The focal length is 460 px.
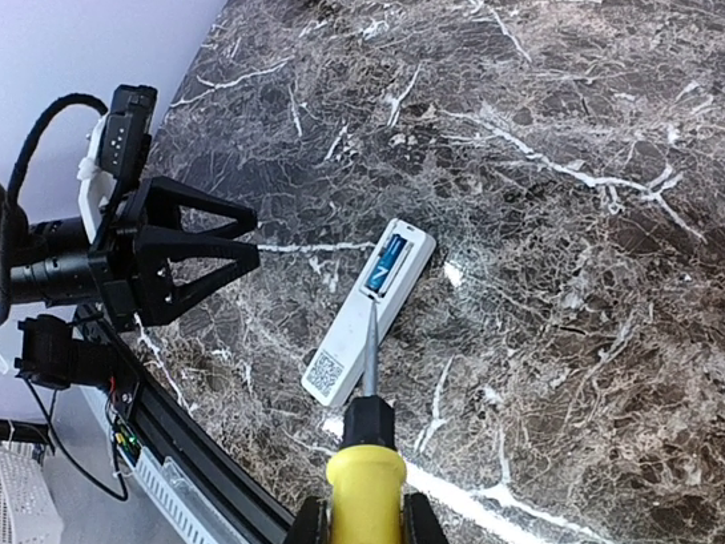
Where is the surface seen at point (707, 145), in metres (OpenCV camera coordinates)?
(0.229, -0.086, 0.236)

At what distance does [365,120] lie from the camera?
16.24 inches

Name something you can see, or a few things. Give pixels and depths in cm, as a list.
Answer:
- yellow-handled screwdriver (367, 476): 9.0 cm
- QR-code sticker (327, 367): 33.7 cm

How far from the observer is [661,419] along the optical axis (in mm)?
219

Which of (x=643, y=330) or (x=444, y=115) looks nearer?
(x=643, y=330)

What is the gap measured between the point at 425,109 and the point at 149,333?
421 millimetres

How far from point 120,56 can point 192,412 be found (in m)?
0.585

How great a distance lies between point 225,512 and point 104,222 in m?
0.301

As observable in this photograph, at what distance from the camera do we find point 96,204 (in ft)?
0.782

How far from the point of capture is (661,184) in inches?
9.89

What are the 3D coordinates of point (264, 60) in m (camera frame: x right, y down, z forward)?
(-0.129, -0.277, 0.546)

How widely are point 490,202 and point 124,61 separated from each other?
2.161ft

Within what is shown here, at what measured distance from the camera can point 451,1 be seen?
1.287 ft

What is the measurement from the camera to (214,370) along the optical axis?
0.442 metres

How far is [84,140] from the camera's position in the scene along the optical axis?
62.6cm

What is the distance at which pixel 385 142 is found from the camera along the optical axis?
0.391 meters

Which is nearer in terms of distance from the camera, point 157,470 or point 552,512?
point 552,512

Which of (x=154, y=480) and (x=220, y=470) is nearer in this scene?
(x=220, y=470)
